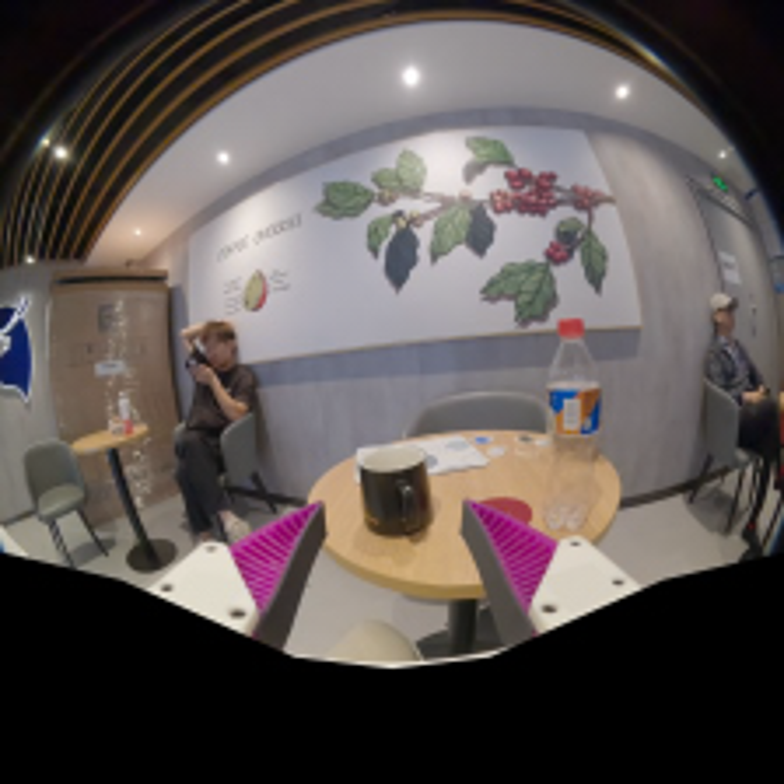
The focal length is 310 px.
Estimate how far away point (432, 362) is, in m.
1.537
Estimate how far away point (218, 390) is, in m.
1.684
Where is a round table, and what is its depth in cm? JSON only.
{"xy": [421, 561], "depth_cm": 31.3}
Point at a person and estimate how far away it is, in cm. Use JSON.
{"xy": [215, 414], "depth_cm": 176.6}
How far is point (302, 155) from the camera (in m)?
1.477
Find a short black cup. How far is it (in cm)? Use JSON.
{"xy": [393, 491], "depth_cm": 36.0}
